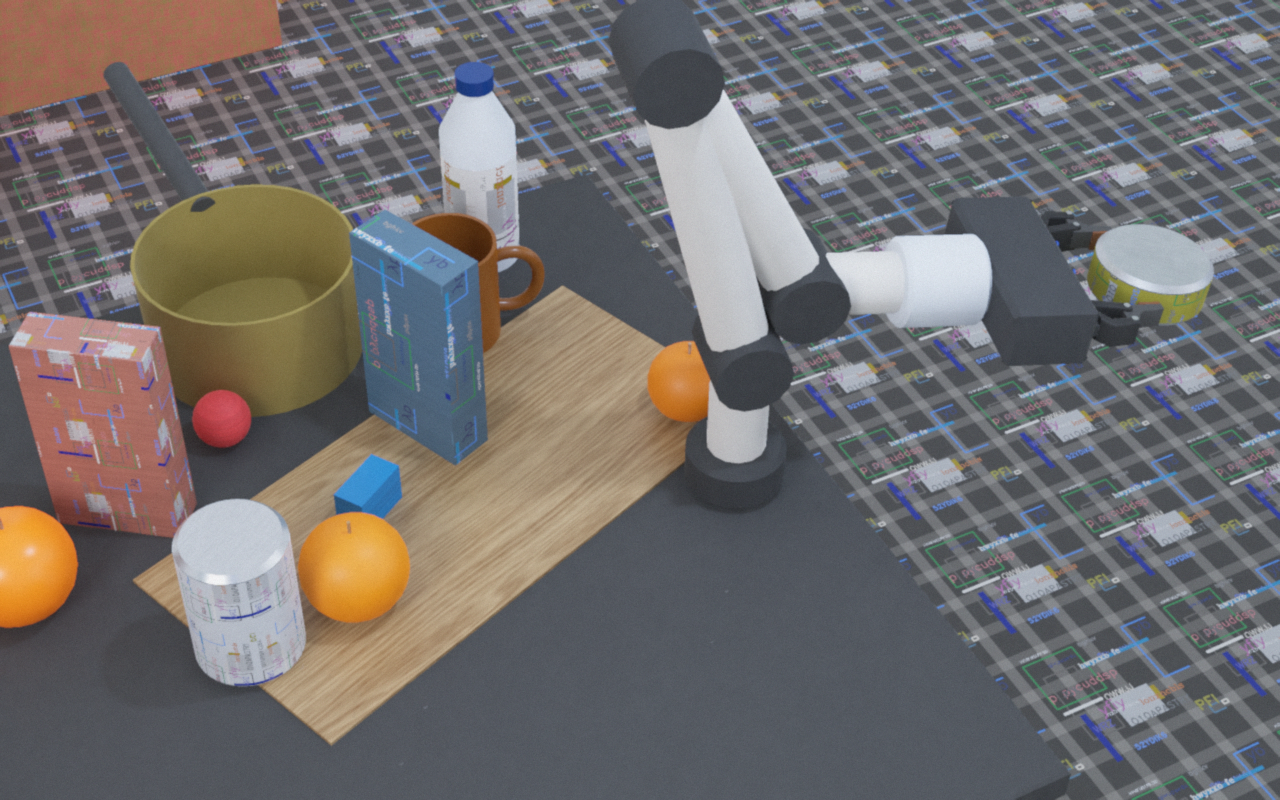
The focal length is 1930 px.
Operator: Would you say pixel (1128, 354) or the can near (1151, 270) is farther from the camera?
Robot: pixel (1128, 354)
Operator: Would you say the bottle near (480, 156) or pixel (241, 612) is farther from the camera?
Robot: bottle near (480, 156)
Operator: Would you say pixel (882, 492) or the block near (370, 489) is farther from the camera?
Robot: pixel (882, 492)
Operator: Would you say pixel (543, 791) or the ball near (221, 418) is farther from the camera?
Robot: ball near (221, 418)
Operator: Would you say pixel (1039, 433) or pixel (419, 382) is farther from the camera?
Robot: pixel (1039, 433)
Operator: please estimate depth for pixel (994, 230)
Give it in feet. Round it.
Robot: 5
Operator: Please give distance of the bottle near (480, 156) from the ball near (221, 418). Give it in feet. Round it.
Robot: 1
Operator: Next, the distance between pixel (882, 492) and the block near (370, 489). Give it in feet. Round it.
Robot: 5
